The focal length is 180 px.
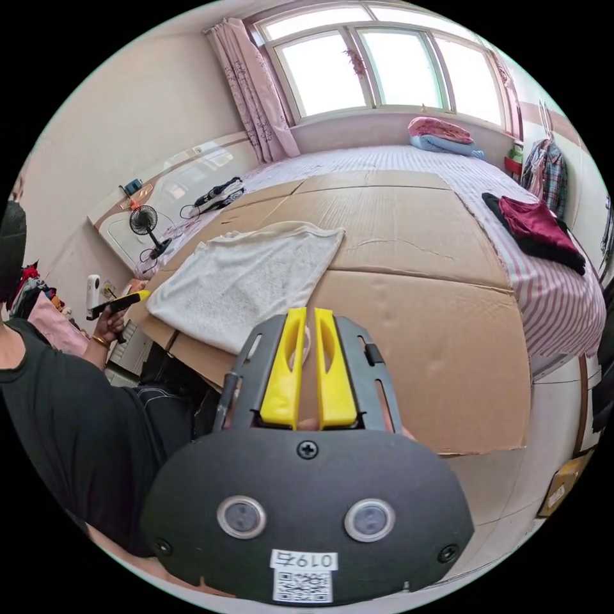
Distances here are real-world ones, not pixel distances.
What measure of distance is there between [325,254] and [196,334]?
433 millimetres

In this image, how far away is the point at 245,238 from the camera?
27.69 inches

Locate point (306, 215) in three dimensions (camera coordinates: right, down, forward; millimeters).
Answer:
(-9, -411, 701)

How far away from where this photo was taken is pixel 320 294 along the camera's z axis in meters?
0.416

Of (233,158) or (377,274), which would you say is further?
(233,158)

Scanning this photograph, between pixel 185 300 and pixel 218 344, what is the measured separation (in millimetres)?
317

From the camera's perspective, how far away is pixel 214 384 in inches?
14.06

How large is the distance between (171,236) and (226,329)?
1630mm

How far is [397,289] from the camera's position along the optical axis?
1.209 ft

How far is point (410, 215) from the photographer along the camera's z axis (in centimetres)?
52.9

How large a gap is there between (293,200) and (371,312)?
830 millimetres

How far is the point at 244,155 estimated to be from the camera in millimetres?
2233

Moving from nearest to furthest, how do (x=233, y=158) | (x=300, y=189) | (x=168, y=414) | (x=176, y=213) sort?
(x=168, y=414)
(x=300, y=189)
(x=176, y=213)
(x=233, y=158)

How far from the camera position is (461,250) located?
1.242 ft

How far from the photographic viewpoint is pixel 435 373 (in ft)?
0.827

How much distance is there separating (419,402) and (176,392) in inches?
26.47

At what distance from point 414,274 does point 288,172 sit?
203.4cm

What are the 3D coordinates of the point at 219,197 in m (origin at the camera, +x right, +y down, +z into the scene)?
(-0.850, -1.107, 1.398)

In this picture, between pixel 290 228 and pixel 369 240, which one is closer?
pixel 369 240

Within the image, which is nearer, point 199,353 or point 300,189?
point 199,353

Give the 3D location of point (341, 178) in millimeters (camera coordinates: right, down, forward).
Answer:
(212, -867, 962)

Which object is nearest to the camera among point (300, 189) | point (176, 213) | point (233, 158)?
point (300, 189)

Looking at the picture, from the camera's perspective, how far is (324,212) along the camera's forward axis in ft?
2.234
